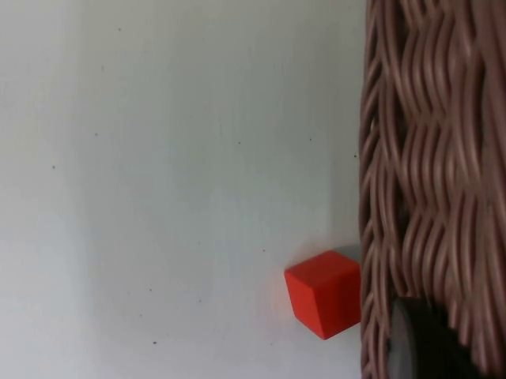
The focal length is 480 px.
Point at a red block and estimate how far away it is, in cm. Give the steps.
Pixel: (324, 293)
Endpoints: (319, 254), (339, 332)
Span in pixels = sqrt((339 - 319)^2 + (332 - 254)^2) = 81 px
Real span ≈ 4.1 cm
Depth = focal length * real span / span in pixels = 480 * 4.1 / 81 = 24.3 cm
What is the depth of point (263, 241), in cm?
24.3
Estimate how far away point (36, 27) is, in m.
0.19
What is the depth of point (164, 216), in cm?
22.0
